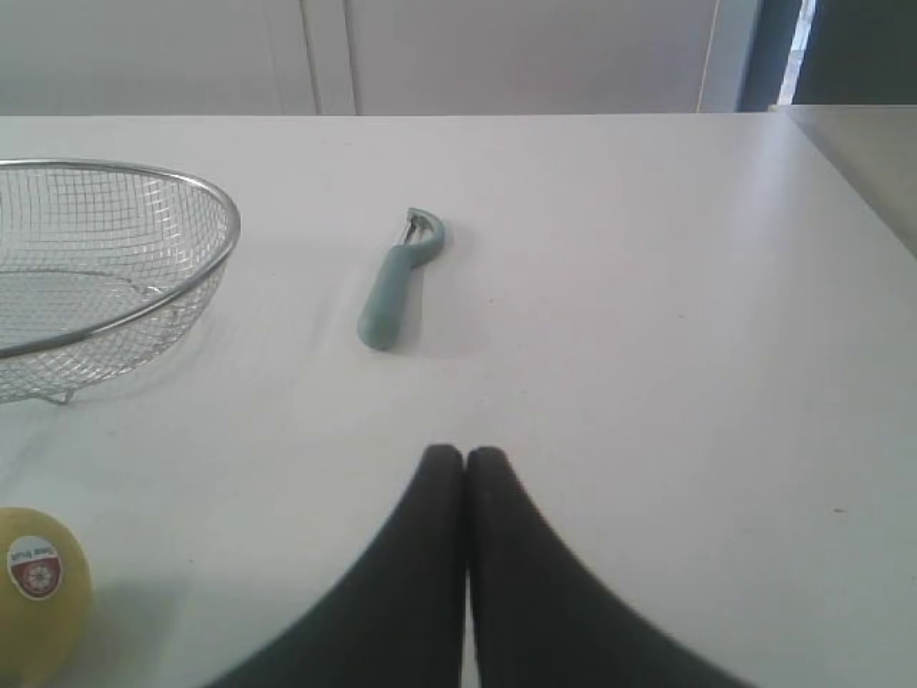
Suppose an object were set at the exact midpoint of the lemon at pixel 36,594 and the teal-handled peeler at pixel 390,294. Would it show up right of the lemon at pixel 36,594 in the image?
yes
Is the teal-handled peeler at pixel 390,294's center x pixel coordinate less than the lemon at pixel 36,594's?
no
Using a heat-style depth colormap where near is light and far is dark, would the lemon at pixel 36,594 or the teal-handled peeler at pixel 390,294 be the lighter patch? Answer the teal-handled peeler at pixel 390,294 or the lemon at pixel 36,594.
the lemon
